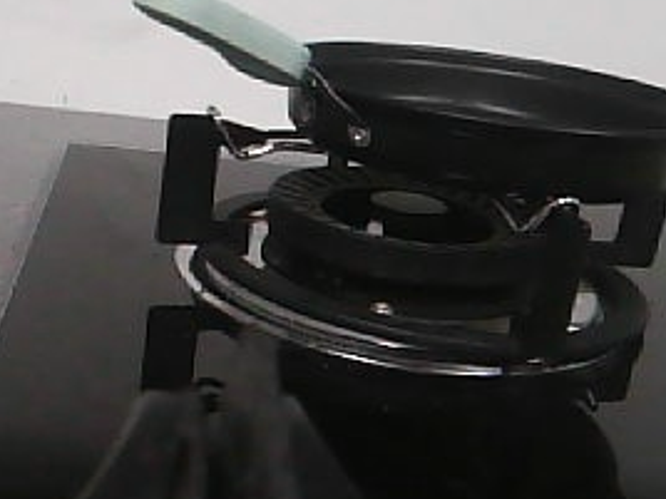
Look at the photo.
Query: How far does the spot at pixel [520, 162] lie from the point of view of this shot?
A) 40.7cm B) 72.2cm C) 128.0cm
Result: A) 40.7cm
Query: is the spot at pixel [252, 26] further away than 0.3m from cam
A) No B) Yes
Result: B) Yes
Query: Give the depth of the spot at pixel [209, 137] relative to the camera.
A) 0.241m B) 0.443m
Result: B) 0.443m
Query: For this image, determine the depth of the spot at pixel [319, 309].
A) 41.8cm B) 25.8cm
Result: A) 41.8cm
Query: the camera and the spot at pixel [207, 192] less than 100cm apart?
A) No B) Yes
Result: B) Yes
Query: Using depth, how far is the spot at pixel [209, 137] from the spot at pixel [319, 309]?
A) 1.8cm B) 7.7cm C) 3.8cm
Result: B) 7.7cm
